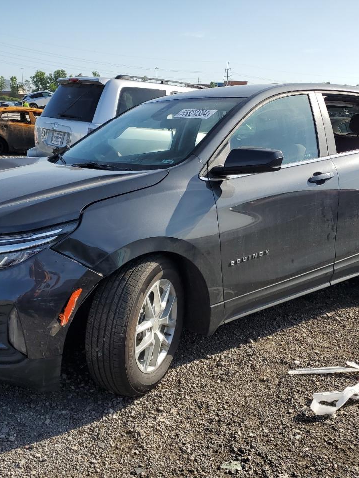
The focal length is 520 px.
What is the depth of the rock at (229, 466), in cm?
238.7
